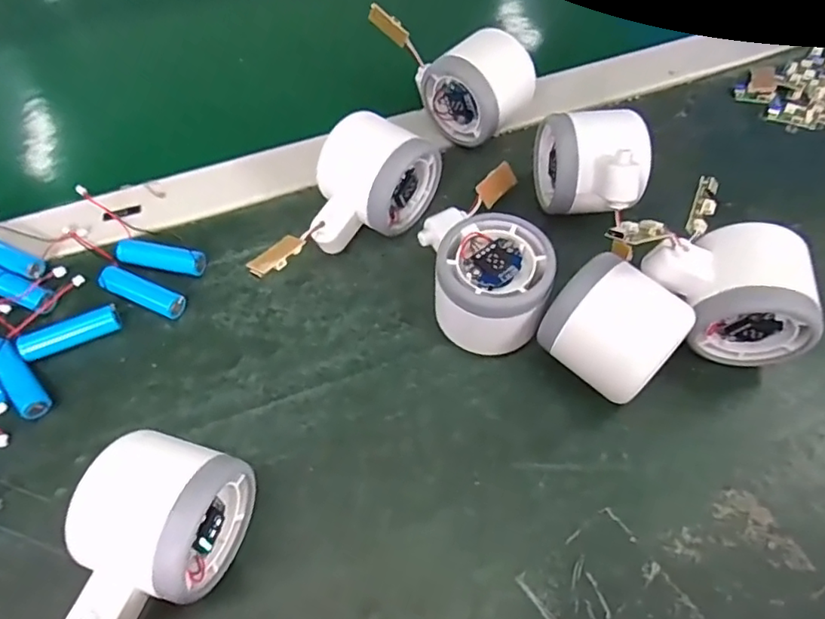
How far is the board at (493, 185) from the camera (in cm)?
35.6
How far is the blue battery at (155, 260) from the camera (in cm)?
34.4
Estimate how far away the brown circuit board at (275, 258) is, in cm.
30.7
